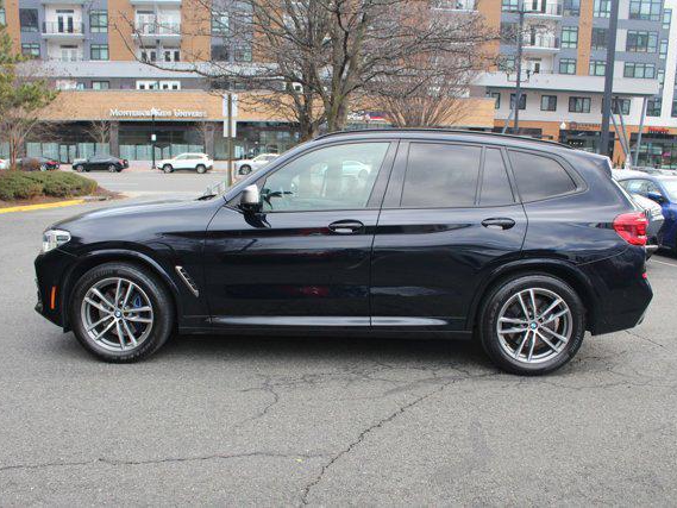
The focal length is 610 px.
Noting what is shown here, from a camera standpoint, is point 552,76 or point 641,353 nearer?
point 641,353

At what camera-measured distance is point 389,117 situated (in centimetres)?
2609

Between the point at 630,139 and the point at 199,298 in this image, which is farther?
the point at 630,139

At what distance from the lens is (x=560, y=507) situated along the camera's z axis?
2.91 meters

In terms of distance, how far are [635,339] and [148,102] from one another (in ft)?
186

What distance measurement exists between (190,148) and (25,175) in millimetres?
39760

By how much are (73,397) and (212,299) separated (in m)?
1.16

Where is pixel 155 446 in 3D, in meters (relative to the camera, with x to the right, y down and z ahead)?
(-1.03, 1.09, 3.44)

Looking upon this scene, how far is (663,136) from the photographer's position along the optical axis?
232ft

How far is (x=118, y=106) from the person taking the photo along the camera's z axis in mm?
56182

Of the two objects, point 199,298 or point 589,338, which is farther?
point 589,338

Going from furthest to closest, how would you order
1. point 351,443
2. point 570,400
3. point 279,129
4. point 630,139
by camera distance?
point 630,139, point 279,129, point 570,400, point 351,443

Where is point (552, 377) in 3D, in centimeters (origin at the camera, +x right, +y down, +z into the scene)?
(164, 95, 462)

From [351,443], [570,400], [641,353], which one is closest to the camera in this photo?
[351,443]

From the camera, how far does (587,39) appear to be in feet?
210

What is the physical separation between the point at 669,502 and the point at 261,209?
3170 millimetres

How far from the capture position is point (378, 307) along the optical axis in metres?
4.55

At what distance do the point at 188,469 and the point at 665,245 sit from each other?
406 inches

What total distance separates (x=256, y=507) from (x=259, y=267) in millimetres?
2015

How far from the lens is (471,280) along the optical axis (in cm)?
450

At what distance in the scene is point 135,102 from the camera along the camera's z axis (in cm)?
5638

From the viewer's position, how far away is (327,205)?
15.2ft

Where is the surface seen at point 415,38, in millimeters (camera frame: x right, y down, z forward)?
(1454, -4048, 11362)
